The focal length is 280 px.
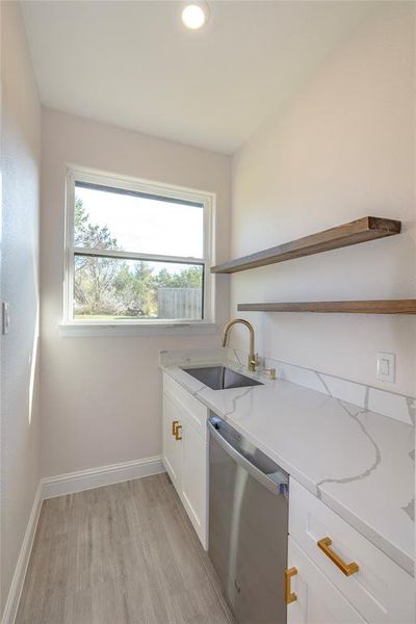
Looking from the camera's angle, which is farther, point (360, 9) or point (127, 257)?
point (127, 257)

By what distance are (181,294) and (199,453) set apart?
4.06ft

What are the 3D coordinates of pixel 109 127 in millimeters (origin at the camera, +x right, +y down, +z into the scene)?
(-703, -1320, 2021)

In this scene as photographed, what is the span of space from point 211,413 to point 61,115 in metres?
2.13

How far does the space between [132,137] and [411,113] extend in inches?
68.9

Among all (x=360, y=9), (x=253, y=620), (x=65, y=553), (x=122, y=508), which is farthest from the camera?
(x=122, y=508)

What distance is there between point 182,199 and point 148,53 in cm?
97

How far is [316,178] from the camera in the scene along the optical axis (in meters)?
1.53

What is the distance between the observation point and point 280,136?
5.97 ft

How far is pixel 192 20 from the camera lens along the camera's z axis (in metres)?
1.27

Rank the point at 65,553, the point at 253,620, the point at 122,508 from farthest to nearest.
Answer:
the point at 122,508 > the point at 65,553 > the point at 253,620

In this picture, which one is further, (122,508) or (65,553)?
(122,508)

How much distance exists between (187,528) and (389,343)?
1495 millimetres

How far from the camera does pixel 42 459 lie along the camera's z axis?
1.88 meters

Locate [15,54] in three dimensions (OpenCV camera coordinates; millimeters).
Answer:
(-832, -1110, 1219)

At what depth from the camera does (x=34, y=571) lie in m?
1.37

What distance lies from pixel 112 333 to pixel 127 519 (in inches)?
45.7

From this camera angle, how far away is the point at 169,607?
1206 mm

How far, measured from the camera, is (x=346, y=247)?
135 cm

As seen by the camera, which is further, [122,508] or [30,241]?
[122,508]

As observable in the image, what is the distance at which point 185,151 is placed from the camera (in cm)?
226

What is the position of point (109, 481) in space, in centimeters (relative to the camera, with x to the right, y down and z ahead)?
(-71, 122, 203)

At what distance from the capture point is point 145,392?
215 cm
